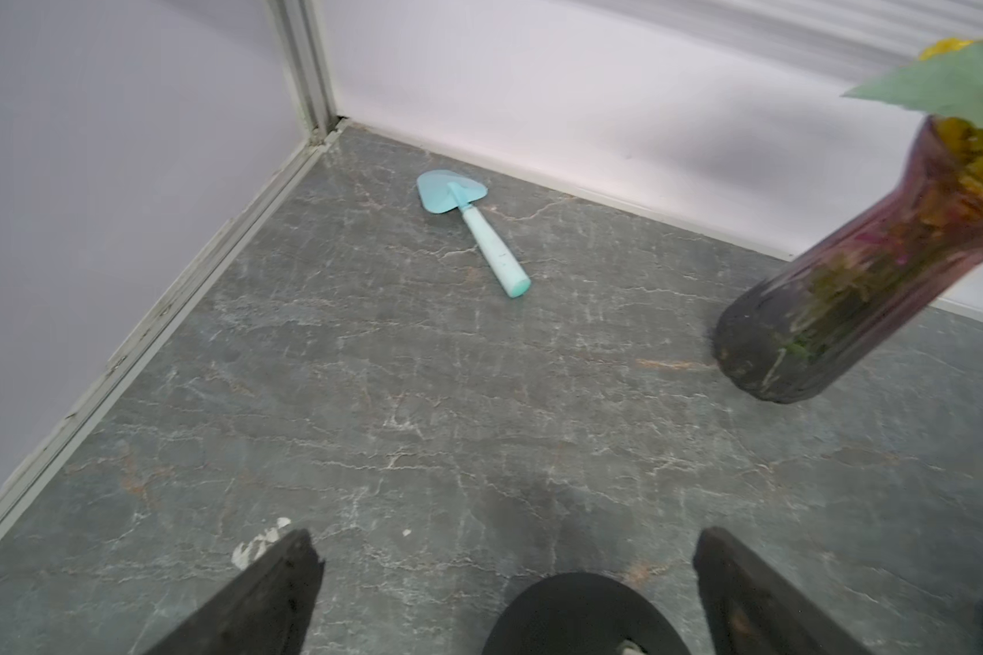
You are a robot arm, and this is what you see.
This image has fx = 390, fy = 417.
(1) Would the tool's pointing direction hit within 1.8 in of the small teal trowel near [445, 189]?
Solution: No
(2) How far forward along the gripper's pointing direction does the small teal trowel sit relative to the gripper's fingertips?
Solution: 15.0 in
